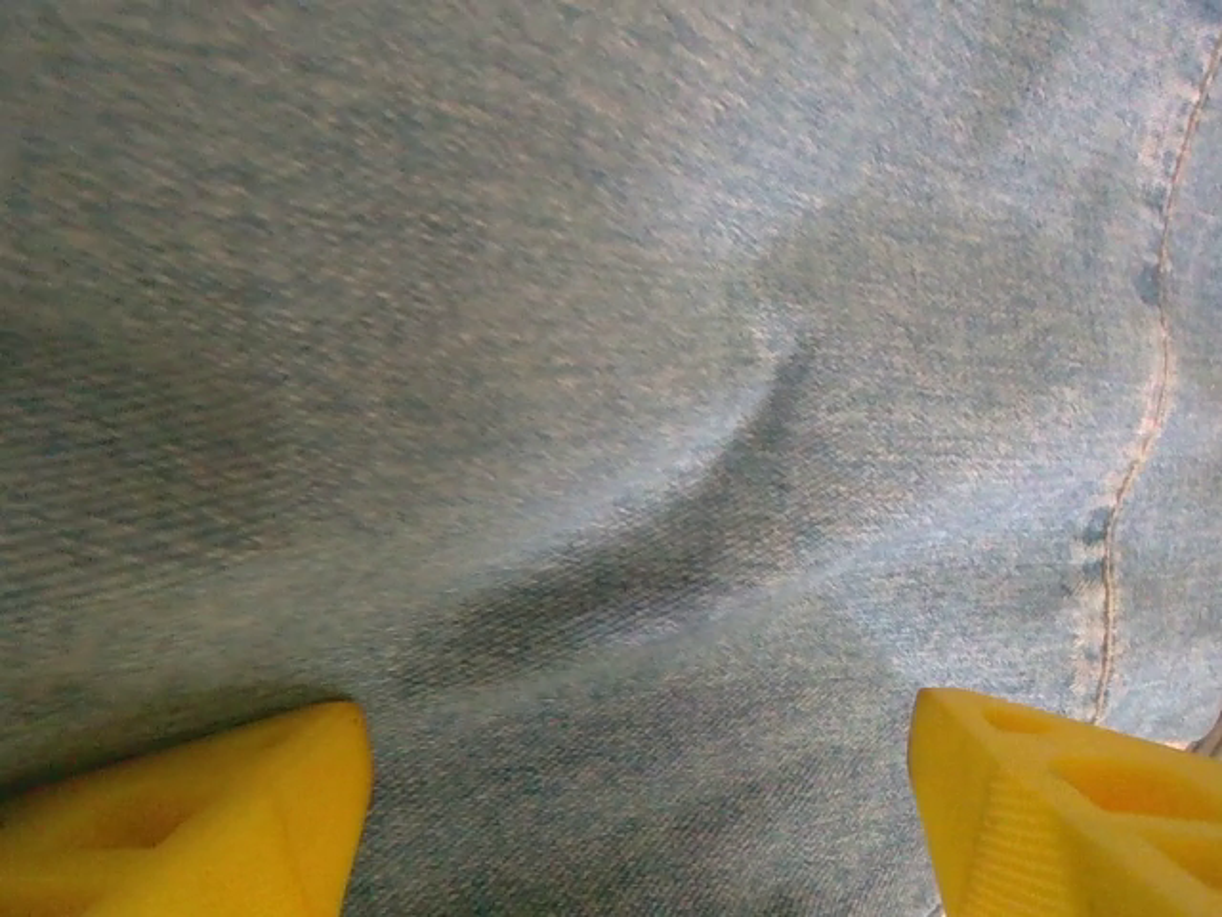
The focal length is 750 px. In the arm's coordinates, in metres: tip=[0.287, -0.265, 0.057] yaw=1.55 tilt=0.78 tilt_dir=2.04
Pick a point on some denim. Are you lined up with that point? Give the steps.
Denim: at (611, 383)
Where the gripper would land if lowered straight down: (572, 700)
Offset right in the picture ≈ 0.002 m
Offset up in the picture ≈ 0.044 m
Picture right, in the arm's axes = (cos(yaw), sin(yaw)) = (cos(1.55), sin(1.55)) = (0.021, 1.000)
Picture up, in the arm's axes = (-sin(yaw), cos(yaw)) = (-1.000, 0.021)
Move = offset right × picture right + offset up × picture up = 0.002 × (0.021, 1.000) + 0.044 × (-1.000, 0.021) = (-0.044, 0.003) m
New position = tip + move = (0.287, -0.265) + (-0.044, 0.003) = (0.243, -0.262) m
Distance to move = √((-0.044)² + 0.003²) = 0.044 m
Lined up (within 0.02 m)? 0.044 ≥ 0.02, so no
